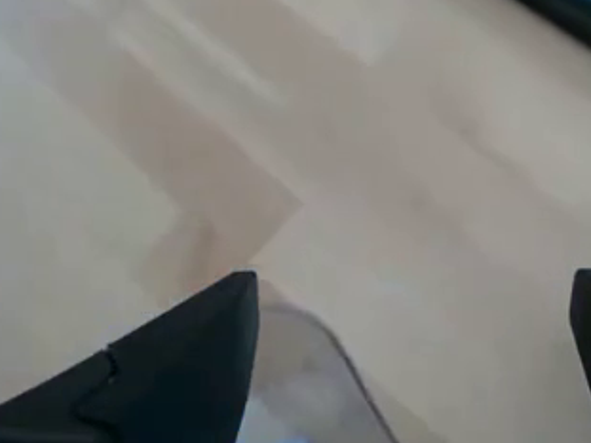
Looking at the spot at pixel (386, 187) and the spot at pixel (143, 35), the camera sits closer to the spot at pixel (386, 187).
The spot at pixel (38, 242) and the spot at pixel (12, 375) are 7.4 cm apart.
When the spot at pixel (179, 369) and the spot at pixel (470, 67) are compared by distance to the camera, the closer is the spot at pixel (179, 369).
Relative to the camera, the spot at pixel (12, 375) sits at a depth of 35.2 cm.
